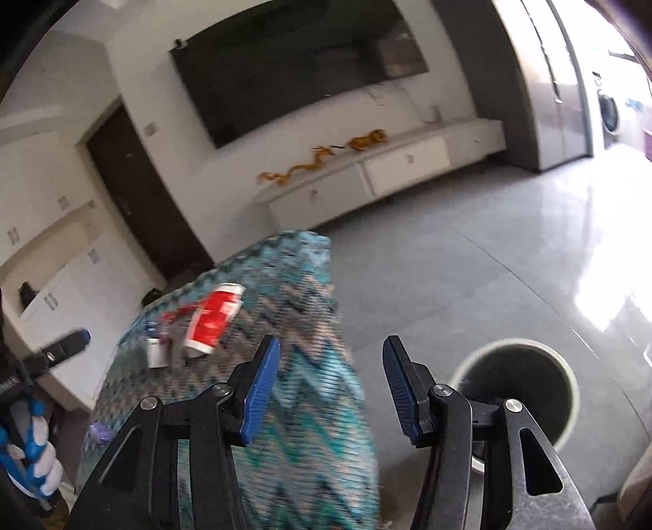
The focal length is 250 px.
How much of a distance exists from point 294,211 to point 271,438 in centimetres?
134.3

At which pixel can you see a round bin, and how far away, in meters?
(518, 391), 0.372 meters

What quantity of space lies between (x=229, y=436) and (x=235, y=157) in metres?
1.69

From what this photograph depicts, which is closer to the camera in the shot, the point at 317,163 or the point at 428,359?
the point at 428,359

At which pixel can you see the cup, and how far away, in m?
(214, 320), 0.354 m

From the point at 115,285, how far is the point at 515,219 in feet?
10.26

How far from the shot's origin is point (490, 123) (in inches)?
49.57

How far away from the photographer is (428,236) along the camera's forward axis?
1162mm

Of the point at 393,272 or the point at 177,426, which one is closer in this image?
the point at 177,426

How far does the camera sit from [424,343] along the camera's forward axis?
2.412ft

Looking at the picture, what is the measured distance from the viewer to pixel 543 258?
742 mm

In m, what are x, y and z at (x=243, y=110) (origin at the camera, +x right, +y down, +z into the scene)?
(-0.545, -1.033, 1.232)

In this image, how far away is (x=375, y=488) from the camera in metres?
0.16

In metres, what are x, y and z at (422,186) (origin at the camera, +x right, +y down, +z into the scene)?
(0.651, -0.654, 1.632)

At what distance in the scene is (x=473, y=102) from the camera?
1.42 metres

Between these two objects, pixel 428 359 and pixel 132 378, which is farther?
pixel 428 359

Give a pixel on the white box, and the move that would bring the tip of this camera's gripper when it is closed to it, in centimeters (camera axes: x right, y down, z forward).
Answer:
(157,353), offset (-29.6, 9.2, 20.9)

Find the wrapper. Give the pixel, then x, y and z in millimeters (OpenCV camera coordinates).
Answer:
[175,316], at (-266, 66, 367)

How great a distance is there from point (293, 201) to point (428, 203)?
81.5 cm

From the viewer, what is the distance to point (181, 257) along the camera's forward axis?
233.5cm

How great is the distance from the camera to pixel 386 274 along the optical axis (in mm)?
1074
